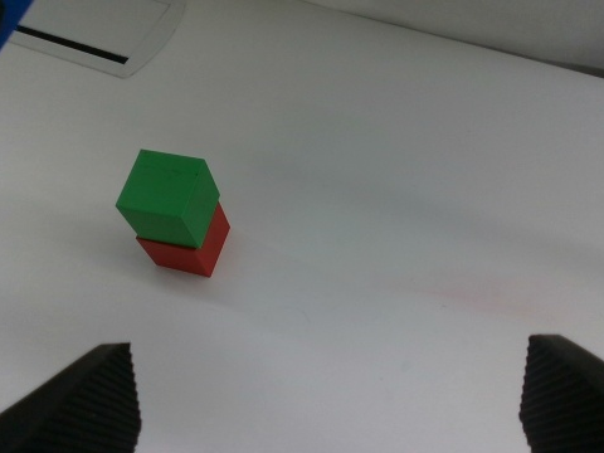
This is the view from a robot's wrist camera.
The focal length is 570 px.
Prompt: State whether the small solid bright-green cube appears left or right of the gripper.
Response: My answer: left.

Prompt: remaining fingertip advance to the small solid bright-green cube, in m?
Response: 0.281 metres forward.

